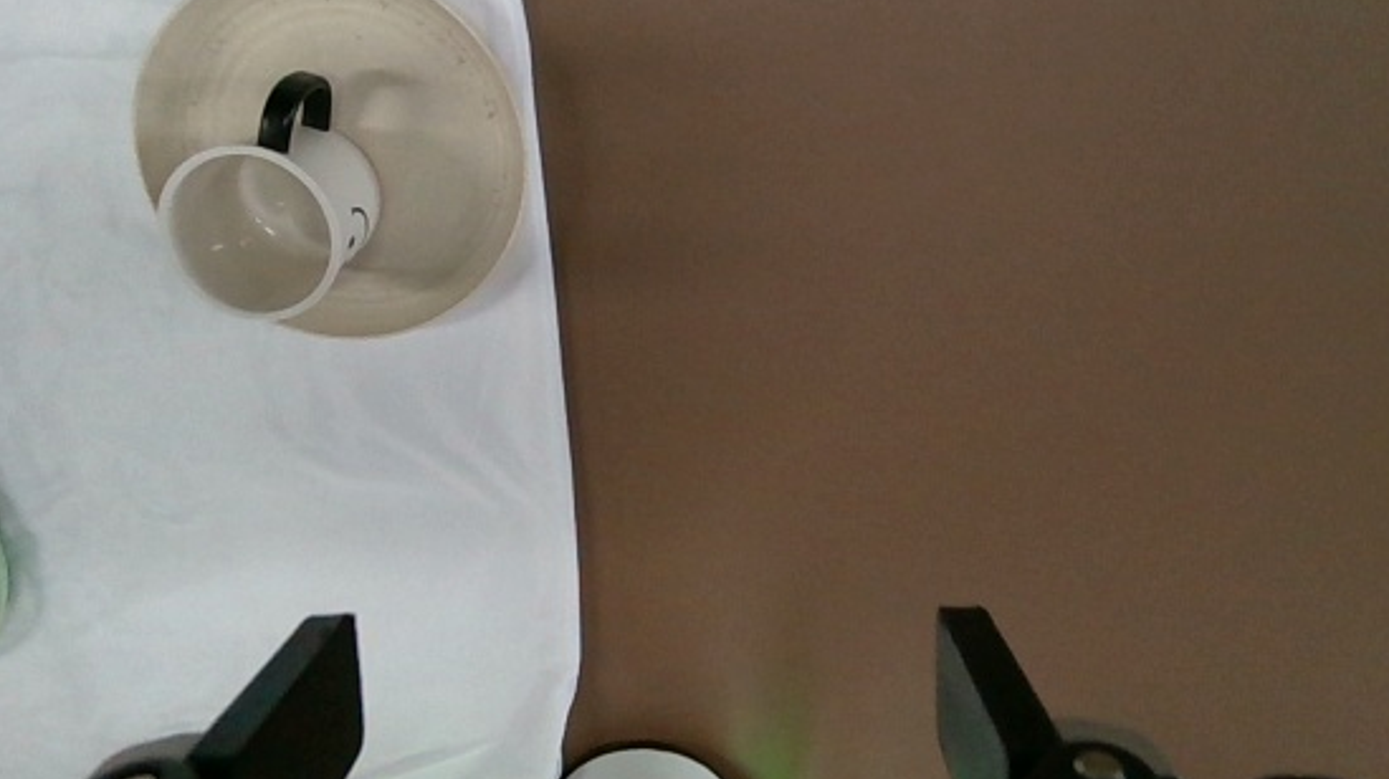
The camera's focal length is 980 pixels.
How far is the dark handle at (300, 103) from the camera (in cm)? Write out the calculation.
Physical size ≈ 4.6 cm
Opposite edges: (284, 152), (310, 75)
Apparent size = sqrt((310 - 284)^2 + (152 - 75)^2) = 81 px
Depth = focal length * physical size / apparent size = 980 * 4.6 / 81 = 55.7 cm
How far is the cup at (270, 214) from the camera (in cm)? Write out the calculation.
Physical size ≈ 11.7 cm
Opposite edges: (192, 280), (355, 144)
Apparent size = sqrt((355 - 192)^2 + (280 - 144)^2) = 212 px
Depth = focal length * physical size / apparent size = 980 * 11.7 / 212 = 54.1 cm
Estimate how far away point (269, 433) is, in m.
0.65
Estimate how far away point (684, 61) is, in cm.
57.8
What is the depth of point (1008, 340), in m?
0.63
